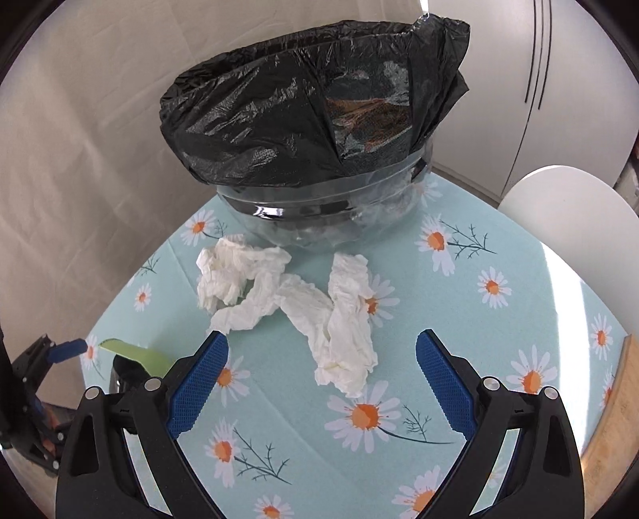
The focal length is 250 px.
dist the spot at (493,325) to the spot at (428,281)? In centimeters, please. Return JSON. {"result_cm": 7.6}
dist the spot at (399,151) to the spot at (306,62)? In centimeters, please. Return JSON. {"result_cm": 8.0}
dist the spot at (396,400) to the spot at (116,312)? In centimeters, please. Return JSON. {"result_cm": 38.2}
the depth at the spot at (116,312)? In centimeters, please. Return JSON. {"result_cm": 27.3}
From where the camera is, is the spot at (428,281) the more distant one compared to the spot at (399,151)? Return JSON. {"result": true}
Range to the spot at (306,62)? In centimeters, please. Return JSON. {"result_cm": 8.0}
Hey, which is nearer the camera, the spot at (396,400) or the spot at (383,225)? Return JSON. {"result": "spot at (396,400)"}
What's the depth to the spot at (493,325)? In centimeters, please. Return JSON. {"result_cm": 17.4}
